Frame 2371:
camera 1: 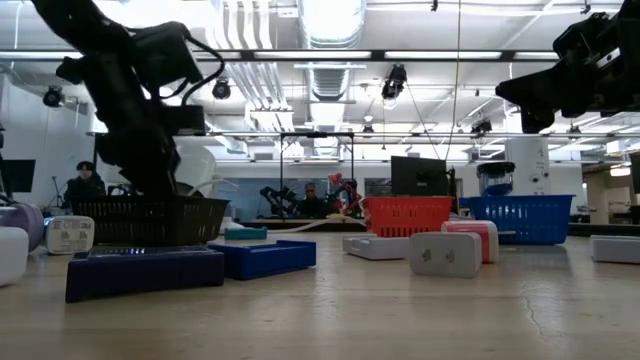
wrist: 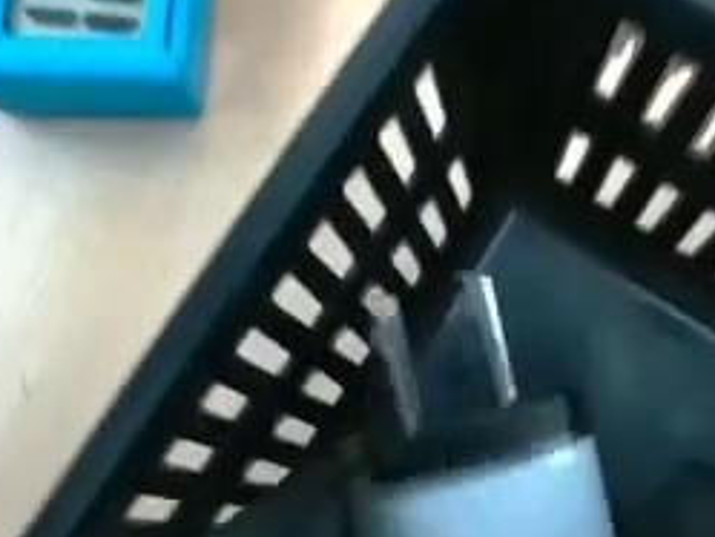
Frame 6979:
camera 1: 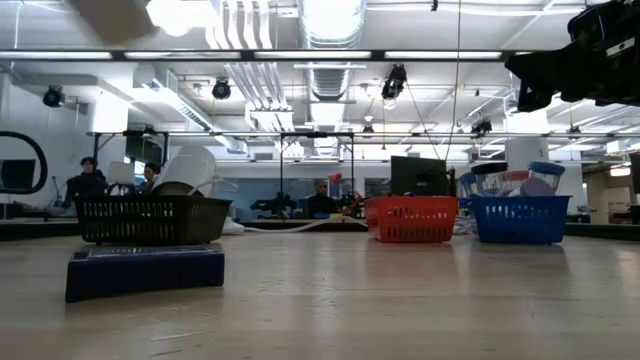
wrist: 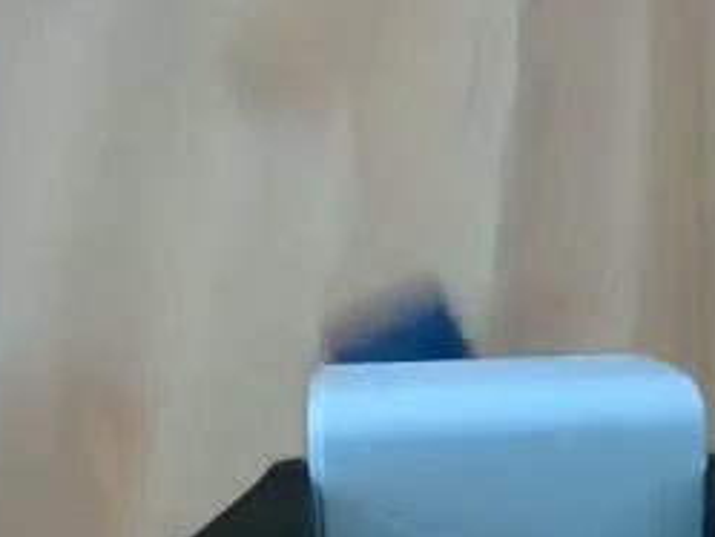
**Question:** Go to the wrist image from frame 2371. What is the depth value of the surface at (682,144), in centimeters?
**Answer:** around 11.1 centimeters

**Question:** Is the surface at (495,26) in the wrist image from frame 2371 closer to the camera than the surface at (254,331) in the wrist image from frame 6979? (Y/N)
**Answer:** Y

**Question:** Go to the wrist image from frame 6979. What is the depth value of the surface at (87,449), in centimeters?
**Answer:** around 24.4 centimeters

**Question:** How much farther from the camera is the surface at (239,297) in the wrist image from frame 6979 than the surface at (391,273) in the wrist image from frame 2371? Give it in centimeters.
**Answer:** 13.8 centimeters

